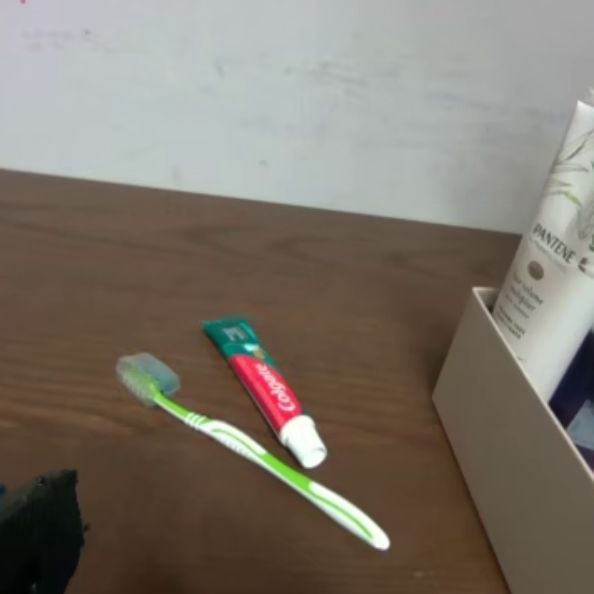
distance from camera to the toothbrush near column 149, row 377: 32.6 centimetres
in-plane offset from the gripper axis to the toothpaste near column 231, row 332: left by 6.8 centimetres; down by 11.3 centimetres
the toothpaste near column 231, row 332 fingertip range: 29.0 centimetres
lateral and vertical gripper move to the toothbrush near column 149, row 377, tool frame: left by 10.8 centimetres; down by 11.3 centimetres
